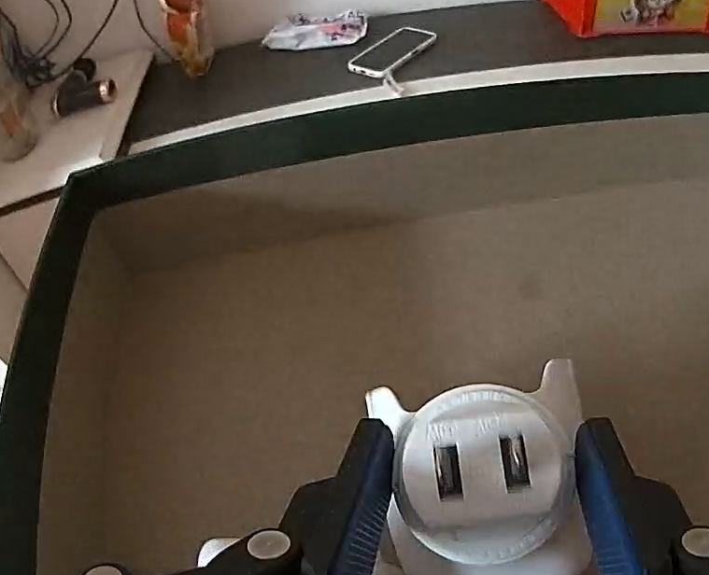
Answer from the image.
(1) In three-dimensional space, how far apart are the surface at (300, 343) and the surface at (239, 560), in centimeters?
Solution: 11.7 centimeters
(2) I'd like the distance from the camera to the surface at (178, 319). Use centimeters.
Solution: 20.4 centimeters
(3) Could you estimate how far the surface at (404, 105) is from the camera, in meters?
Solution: 0.186 meters
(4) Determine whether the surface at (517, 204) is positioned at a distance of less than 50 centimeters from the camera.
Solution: yep
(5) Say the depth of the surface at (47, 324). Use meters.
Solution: 0.157 meters
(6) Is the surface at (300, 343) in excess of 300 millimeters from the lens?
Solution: nope
